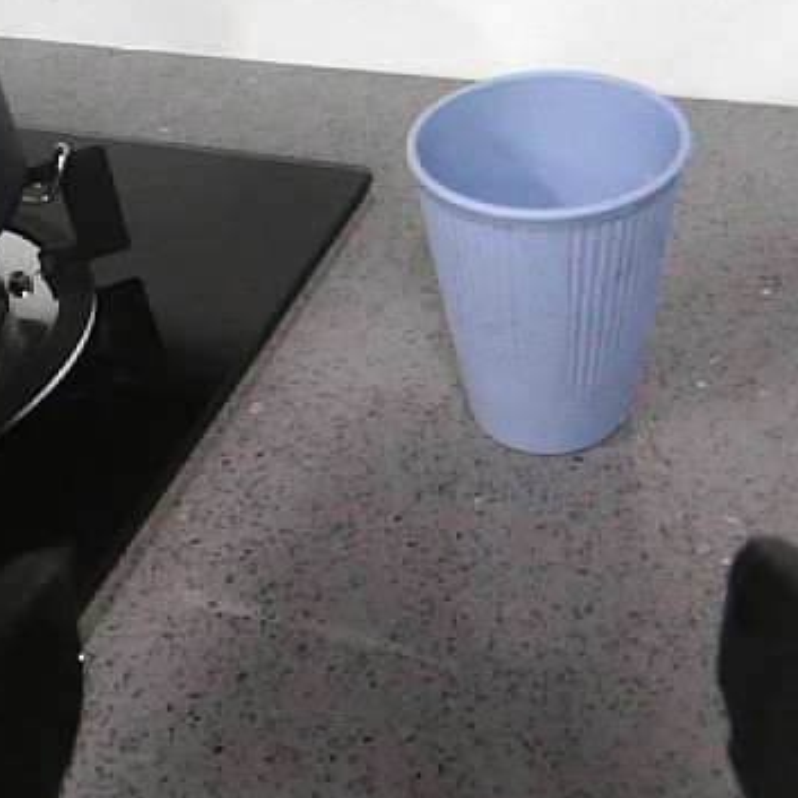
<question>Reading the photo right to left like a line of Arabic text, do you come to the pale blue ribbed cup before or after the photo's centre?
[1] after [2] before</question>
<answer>[2] before</answer>
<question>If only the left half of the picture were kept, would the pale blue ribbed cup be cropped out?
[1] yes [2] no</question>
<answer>[1] yes</answer>
